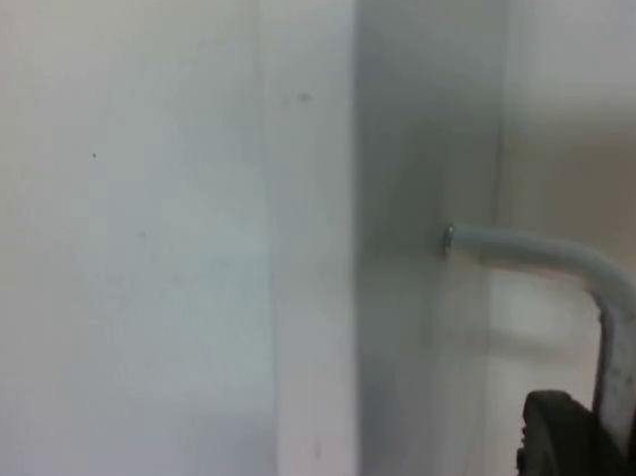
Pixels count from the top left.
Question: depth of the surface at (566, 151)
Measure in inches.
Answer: approx. 5.7 inches

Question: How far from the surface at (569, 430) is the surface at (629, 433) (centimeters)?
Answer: approx. 1.3 centimeters

